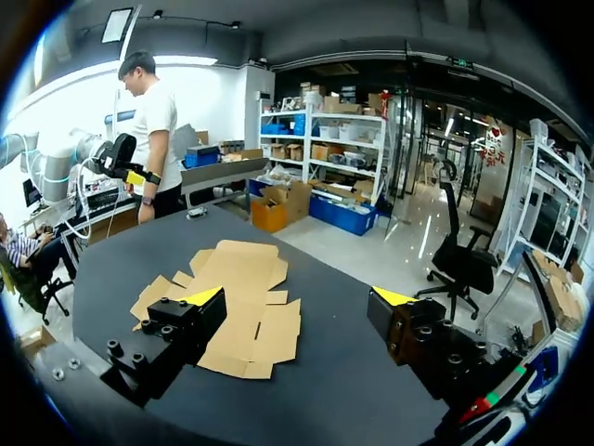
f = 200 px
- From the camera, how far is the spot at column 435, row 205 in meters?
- 3.5 metres
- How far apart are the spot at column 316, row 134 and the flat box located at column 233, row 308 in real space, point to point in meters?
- 2.9 metres
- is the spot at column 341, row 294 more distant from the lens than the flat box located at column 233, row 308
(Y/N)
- Y
